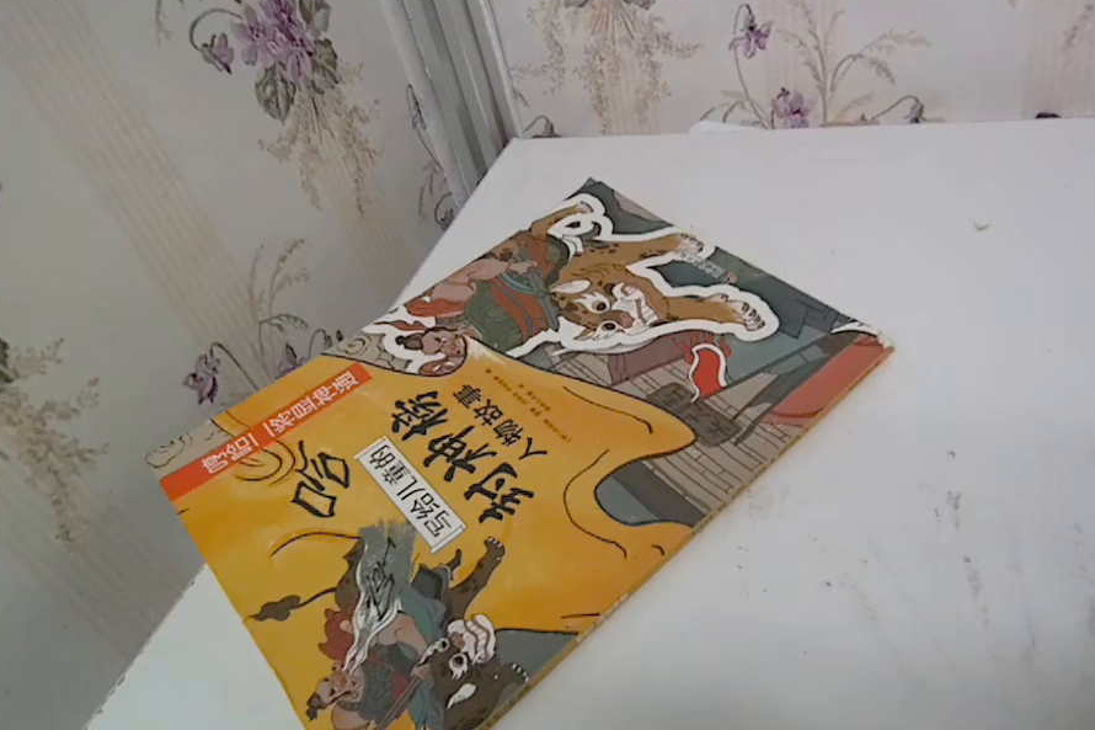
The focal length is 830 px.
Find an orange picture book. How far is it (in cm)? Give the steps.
Position in the image: (449, 488)
Opposite edges: (259, 646), (705, 240)
Apparent span = sqrt((705 - 259)^2 + (646 - 240)^2) = 603 px
Actual span: about 22.8 cm
Distance from the camera = focal length * actual span / apparent span = 830 * 22.8 / 603 = 31.4 cm
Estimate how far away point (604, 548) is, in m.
0.269
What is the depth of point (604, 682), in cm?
24.3
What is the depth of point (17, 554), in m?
0.310
